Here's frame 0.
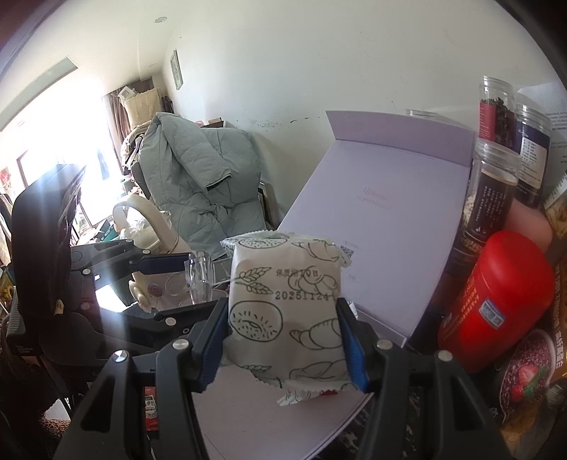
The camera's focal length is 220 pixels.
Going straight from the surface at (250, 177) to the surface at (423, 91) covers twenty-eight inches.
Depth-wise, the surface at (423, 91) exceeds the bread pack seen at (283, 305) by six inches.
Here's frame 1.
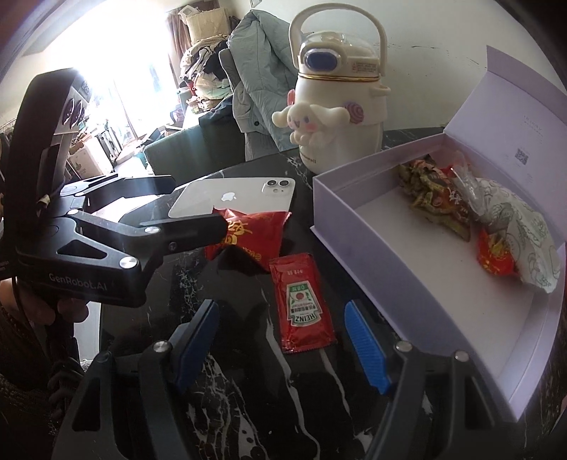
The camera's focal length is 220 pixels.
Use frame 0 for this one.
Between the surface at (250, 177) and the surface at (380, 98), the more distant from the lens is the surface at (250, 177).
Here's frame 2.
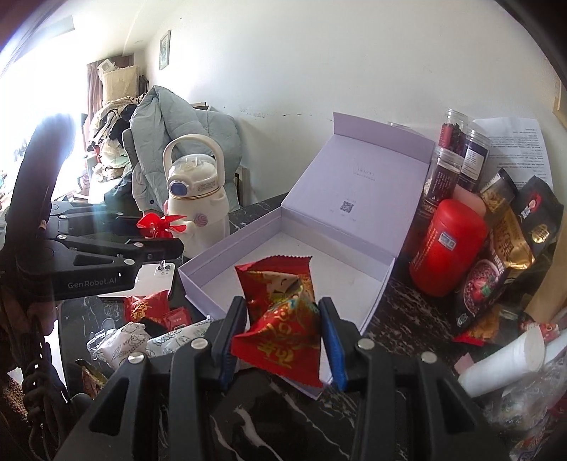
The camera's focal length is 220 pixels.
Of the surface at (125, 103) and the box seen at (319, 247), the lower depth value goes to the box seen at (319, 247).
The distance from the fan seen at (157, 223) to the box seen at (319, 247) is eleven inches.
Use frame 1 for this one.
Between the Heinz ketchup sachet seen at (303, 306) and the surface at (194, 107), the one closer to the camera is the Heinz ketchup sachet seen at (303, 306).
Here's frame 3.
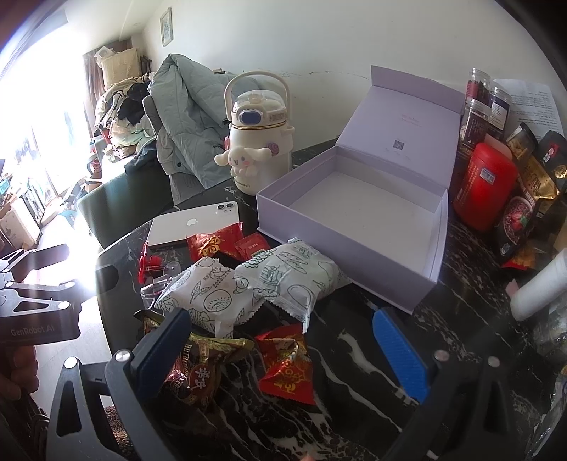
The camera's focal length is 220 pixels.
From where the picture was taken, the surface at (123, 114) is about fifty-four inches away.
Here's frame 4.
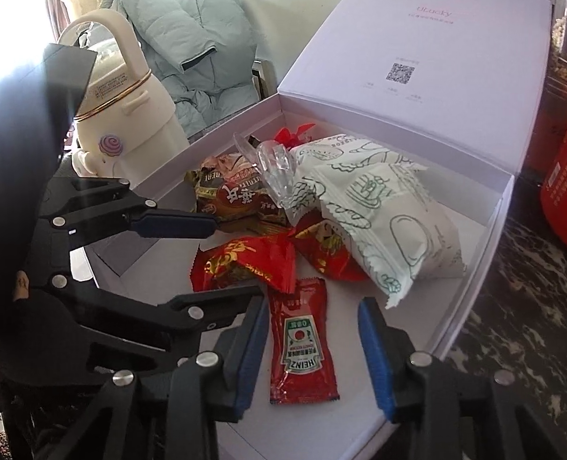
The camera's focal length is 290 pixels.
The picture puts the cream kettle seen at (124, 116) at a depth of seven inches.
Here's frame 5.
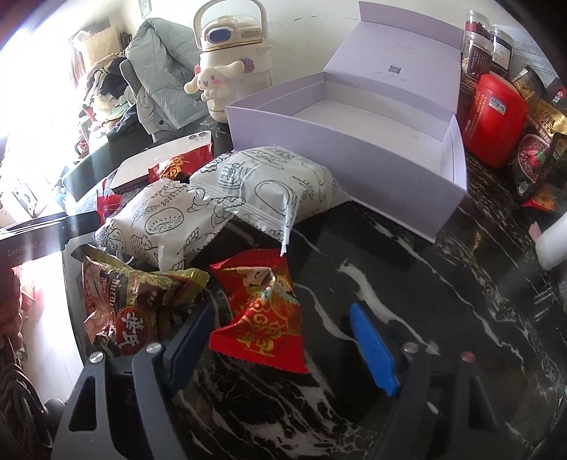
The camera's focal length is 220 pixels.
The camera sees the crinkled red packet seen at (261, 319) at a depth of four inches.
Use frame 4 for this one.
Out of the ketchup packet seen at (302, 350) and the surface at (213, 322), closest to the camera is the surface at (213, 322).
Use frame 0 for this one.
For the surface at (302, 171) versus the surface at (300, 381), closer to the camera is the surface at (300, 381).
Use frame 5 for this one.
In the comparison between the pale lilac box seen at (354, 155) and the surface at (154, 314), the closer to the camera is the surface at (154, 314).
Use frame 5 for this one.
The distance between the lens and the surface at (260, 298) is four inches.
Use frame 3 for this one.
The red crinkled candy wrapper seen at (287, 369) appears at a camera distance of six inches.
